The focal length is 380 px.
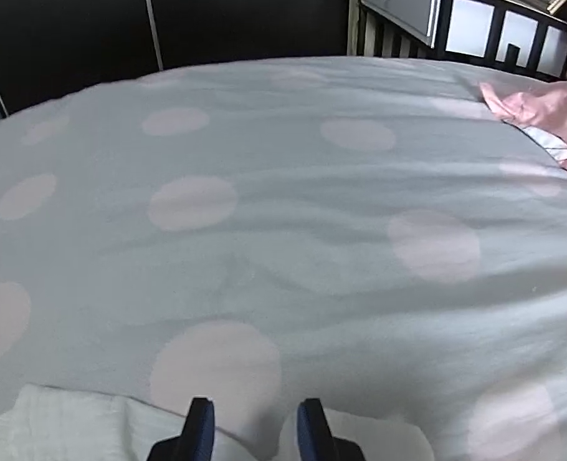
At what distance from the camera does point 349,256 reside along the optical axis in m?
0.258

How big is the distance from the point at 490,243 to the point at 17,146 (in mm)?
536

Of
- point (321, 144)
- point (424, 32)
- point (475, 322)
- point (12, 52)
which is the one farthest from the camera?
point (12, 52)

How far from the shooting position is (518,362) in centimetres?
19.9

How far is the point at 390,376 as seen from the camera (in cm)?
19.6

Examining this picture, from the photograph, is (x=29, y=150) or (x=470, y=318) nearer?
(x=470, y=318)

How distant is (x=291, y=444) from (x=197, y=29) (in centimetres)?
142.8

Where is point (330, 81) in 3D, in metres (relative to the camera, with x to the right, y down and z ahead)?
(0.062, -0.197, 0.473)

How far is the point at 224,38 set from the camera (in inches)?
51.35

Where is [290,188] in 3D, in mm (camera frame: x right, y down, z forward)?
(5, -34, 310)

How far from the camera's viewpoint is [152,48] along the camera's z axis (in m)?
1.281

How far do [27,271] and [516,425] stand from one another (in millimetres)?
359

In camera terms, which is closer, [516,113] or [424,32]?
[516,113]

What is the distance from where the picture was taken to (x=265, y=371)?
0.651ft

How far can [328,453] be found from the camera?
0.082 m

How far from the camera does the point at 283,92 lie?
44.6 cm

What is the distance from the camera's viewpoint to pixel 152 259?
258 mm

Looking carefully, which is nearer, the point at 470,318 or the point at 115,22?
the point at 470,318

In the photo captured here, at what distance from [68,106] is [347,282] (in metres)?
0.470

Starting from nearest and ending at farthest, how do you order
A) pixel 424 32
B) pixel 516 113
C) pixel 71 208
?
pixel 71 208 → pixel 516 113 → pixel 424 32

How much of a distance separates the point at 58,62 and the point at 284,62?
3.907 feet

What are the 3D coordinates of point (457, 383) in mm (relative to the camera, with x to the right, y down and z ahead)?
(102, 83, 192)

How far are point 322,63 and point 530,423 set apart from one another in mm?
508
